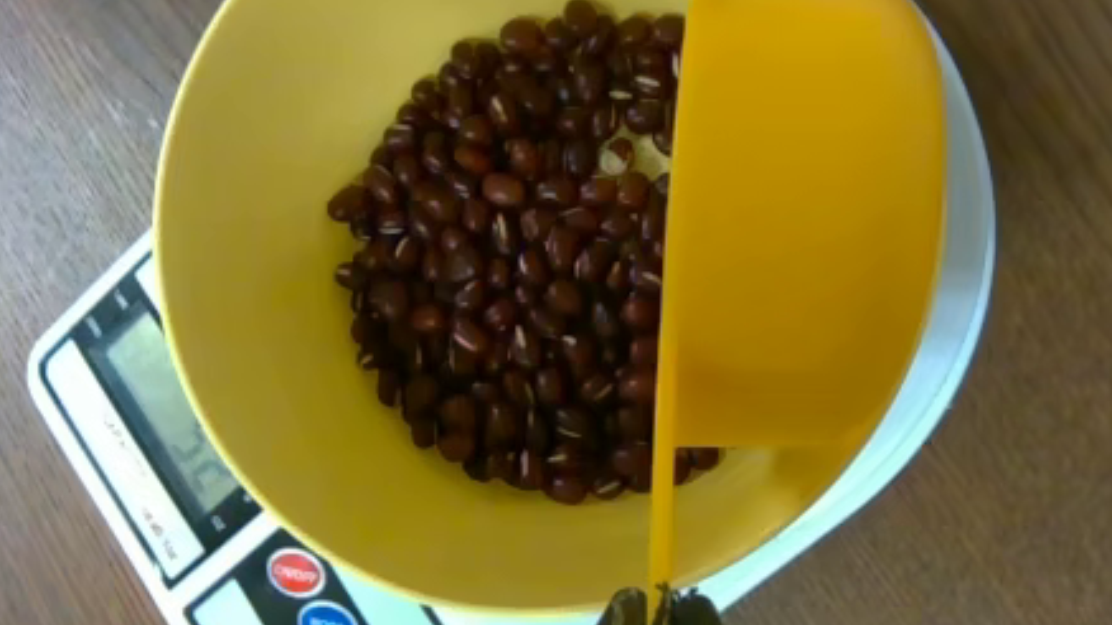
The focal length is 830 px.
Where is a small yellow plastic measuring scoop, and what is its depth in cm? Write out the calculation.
Location: (811, 156)
Edge pixels: (666, 266), (932, 285)
Span in pixels = sqrt((932 - 666)**2 + (285 - 266)**2) = 267 px
Real span ~ 3.2 cm
Distance = focal length * real span / span in pixels = 830 * 3.2 / 267 = 9.9 cm
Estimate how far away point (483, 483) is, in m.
0.15
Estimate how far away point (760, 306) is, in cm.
9.6
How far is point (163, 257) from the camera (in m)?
0.13
